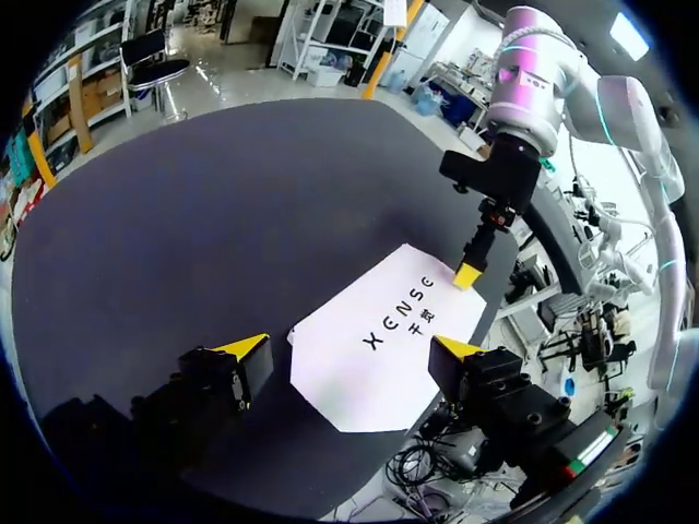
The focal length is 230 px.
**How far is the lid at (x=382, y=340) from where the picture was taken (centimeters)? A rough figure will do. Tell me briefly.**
The estimated depth of the lid at (x=382, y=340) from the camera is 24 centimeters.

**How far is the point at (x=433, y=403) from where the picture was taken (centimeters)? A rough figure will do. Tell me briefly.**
The estimated depth of the point at (x=433, y=403) from the camera is 25 centimeters.

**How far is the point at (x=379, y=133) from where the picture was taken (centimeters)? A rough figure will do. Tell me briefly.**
The estimated depth of the point at (x=379, y=133) from the camera is 53 centimeters.

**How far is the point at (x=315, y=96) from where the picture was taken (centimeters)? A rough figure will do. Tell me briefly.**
The estimated depth of the point at (x=315, y=96) from the camera is 218 centimeters.

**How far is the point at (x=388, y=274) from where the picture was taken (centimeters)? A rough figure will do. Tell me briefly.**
The estimated depth of the point at (x=388, y=274) from the camera is 29 centimeters.

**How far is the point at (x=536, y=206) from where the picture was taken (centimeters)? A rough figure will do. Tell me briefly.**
The estimated depth of the point at (x=536, y=206) from the camera is 93 centimeters.

